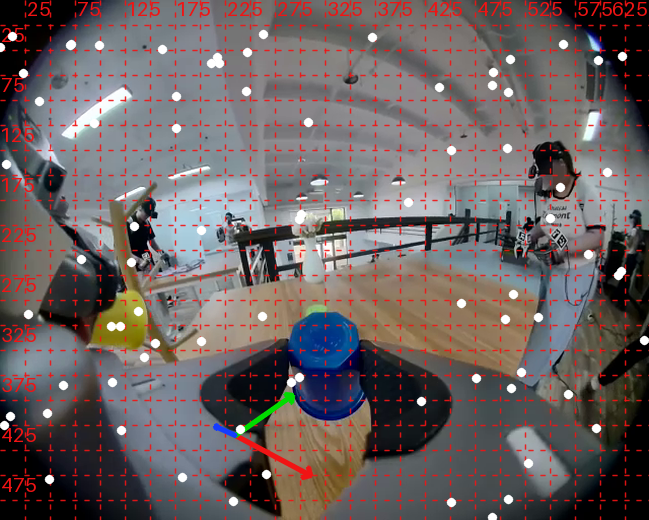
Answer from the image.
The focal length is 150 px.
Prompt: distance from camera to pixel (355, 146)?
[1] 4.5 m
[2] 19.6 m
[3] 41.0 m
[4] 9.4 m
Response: [1] 4.5 m

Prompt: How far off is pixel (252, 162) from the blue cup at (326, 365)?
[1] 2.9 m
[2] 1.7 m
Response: [1] 2.9 m

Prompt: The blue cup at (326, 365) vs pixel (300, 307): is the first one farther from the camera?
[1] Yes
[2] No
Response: [2] No

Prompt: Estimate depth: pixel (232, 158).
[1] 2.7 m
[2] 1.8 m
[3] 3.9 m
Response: [3] 3.9 m

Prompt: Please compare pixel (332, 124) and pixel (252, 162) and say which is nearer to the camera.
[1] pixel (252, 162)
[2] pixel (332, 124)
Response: [1] pixel (252, 162)

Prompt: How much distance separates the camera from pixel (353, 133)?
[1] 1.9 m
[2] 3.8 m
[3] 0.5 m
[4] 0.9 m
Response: [2] 3.8 m

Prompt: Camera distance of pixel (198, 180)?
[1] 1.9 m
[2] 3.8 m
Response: [2] 3.8 m

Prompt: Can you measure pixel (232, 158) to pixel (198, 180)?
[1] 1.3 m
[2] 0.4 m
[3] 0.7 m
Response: [1] 1.3 m

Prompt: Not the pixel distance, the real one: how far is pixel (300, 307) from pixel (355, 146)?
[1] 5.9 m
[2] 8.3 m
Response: [1] 5.9 m

